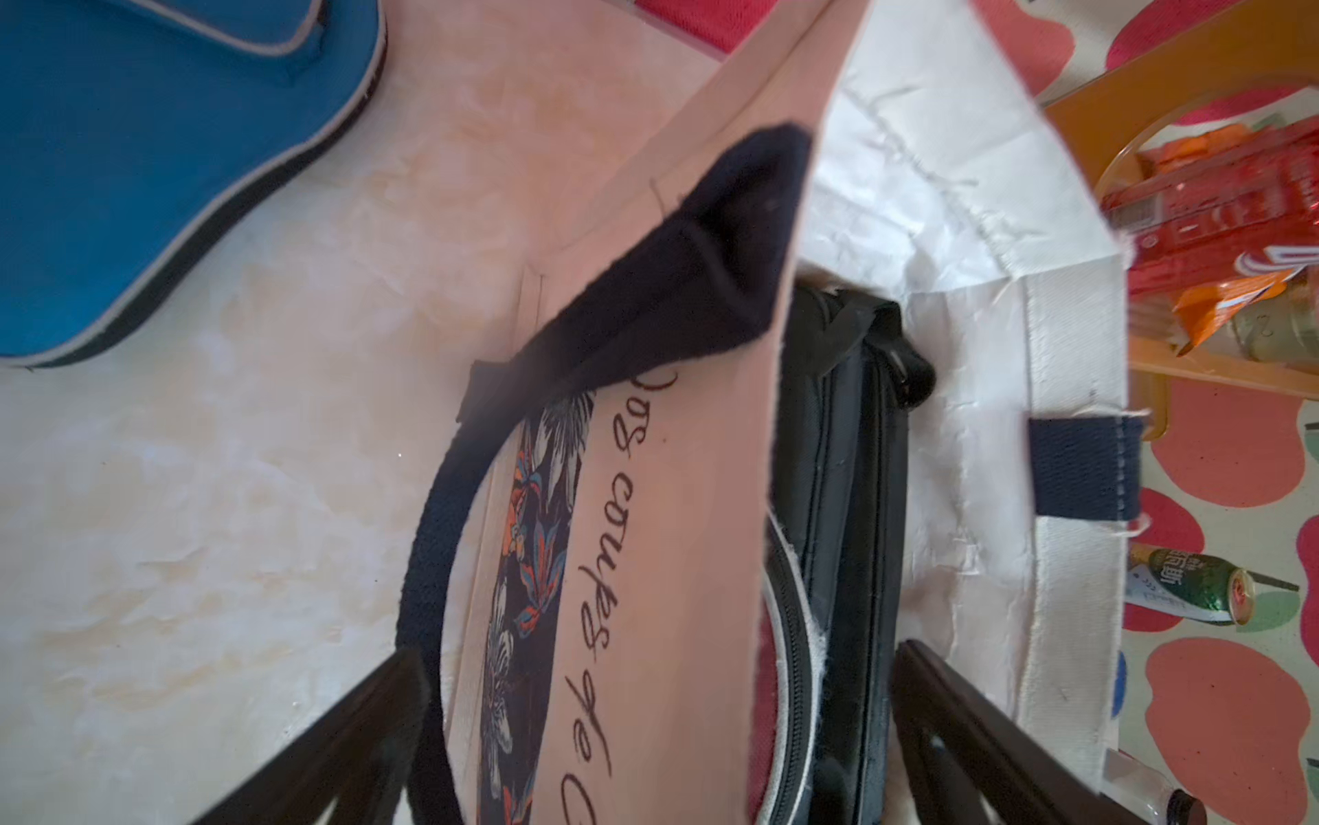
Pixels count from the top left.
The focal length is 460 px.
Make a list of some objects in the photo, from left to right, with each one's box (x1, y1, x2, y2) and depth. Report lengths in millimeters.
1. black zippered pouch: [753, 285, 934, 825], 196 mm
2. clear plastic bottle: [1103, 749, 1207, 825], 456 mm

